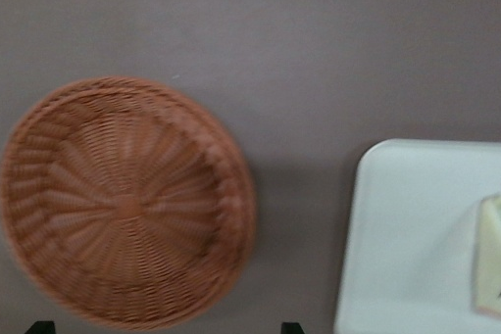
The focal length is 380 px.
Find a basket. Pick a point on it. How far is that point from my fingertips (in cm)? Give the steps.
Where the fingertips would meet: pixel (171, 326), depth ≈ 16.3 cm
Basket: pixel (128, 205), depth ≈ 45.9 cm
Forward = object depth − fingertip depth = 45.9 − 16.3 = 29.6 cm
Right of the fingertips ≈ -7.3 cm
Down from the fingertips ≈ -5.2 cm
Distance = √(forward² + right² + down²) = √(29.6² + (-7.3)² + (-5.2)²) = 30.9 cm
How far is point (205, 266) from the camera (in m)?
0.459
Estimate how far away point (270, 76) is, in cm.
42.0
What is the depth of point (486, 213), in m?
0.433
